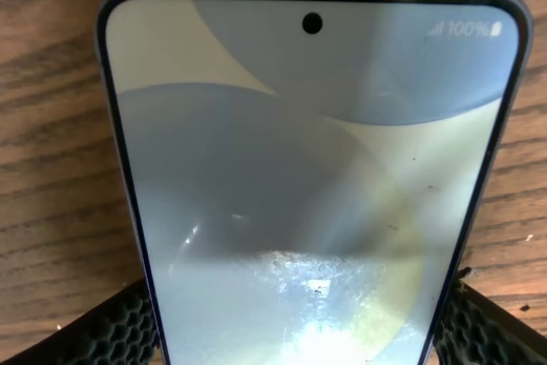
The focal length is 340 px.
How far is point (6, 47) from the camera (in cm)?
6.7
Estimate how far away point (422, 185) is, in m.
0.067
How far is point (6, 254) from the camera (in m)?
0.090
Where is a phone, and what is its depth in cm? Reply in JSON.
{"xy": [311, 101], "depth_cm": 5.9}
